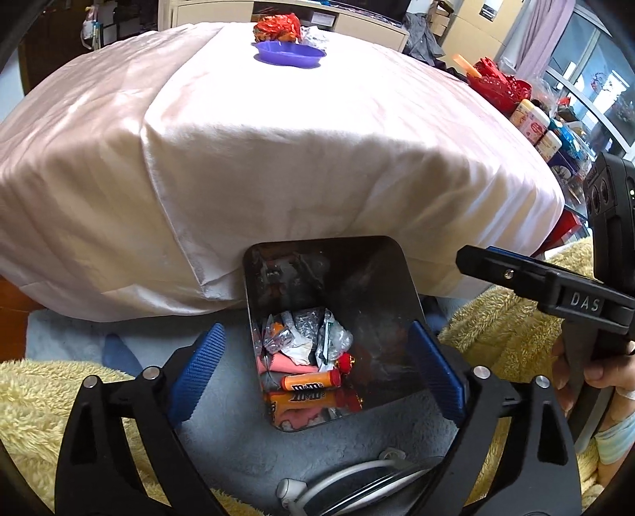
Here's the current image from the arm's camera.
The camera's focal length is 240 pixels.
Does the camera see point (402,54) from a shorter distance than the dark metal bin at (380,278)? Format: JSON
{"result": false}

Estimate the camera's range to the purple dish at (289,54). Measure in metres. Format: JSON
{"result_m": 0.176}

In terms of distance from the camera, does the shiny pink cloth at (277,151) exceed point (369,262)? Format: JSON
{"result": false}

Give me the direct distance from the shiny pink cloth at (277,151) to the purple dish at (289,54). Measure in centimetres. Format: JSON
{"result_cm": 13.6}

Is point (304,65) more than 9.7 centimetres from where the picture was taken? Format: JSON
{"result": true}

